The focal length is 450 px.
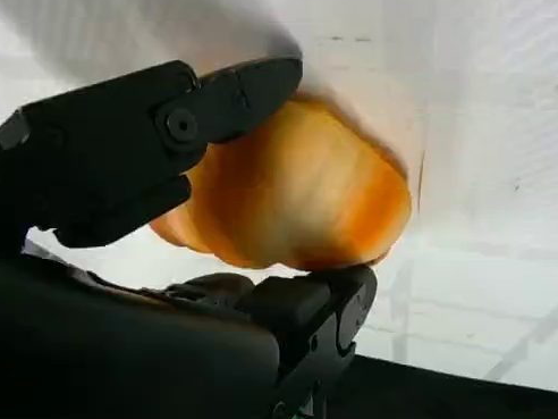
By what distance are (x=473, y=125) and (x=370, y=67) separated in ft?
0.123

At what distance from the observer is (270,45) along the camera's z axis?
13.3cm

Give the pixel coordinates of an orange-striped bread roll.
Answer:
(293, 193)

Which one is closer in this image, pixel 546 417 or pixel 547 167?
pixel 547 167

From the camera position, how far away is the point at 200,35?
13.8 cm

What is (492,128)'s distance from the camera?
0.135 m

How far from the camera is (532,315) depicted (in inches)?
9.84

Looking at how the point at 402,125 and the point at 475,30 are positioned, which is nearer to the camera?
the point at 475,30

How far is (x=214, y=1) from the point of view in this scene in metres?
0.126

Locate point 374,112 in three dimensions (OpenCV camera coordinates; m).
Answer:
(0.031, -0.031, 0.145)

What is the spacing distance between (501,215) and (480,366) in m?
0.256

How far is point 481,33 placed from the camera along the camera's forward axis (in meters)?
0.110

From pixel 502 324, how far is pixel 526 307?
3.8 centimetres

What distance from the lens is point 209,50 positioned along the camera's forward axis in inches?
5.59

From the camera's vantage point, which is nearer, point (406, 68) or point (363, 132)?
point (406, 68)

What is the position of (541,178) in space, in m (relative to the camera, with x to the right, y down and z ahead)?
(0.089, -0.010, 0.148)

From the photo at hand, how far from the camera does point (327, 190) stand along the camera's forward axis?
127mm

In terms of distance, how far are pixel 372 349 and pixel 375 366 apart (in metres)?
0.345
